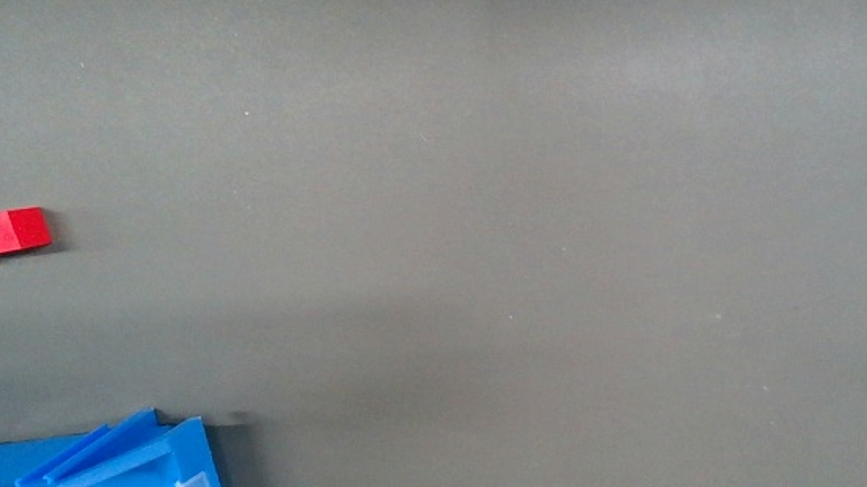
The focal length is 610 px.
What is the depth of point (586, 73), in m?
0.506
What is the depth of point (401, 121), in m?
0.523
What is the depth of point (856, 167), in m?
0.514
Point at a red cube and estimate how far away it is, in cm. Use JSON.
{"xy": [22, 228], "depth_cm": 53.7}
